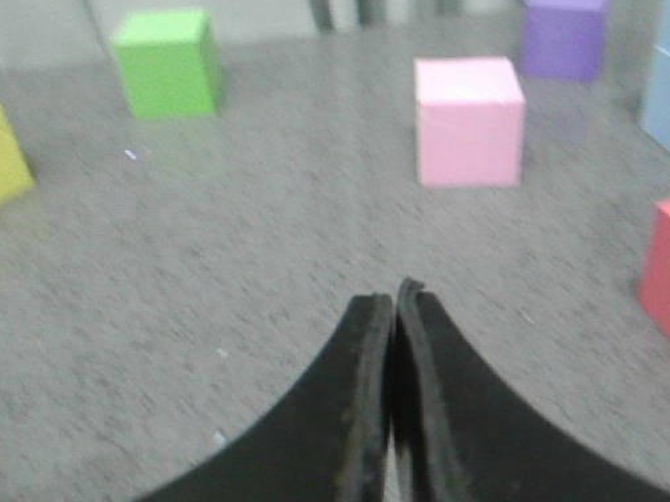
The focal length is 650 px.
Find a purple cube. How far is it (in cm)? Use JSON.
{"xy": [565, 11], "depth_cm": 50.9}
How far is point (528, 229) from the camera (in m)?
0.378
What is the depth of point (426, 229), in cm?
38.1
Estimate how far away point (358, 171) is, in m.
0.436
